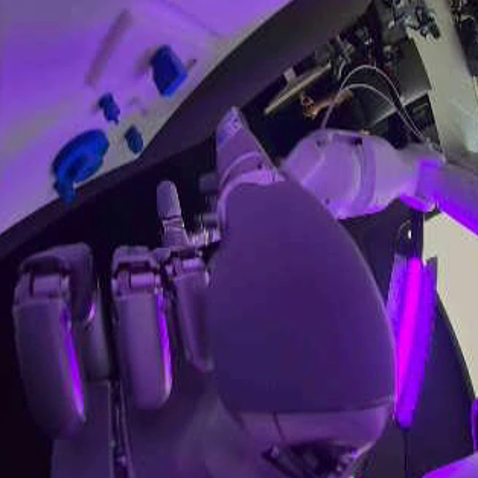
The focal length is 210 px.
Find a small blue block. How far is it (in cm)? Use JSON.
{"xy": [168, 70], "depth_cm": 13.6}
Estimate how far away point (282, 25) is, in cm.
22.5
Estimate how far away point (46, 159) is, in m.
0.138
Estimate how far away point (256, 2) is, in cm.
14.2
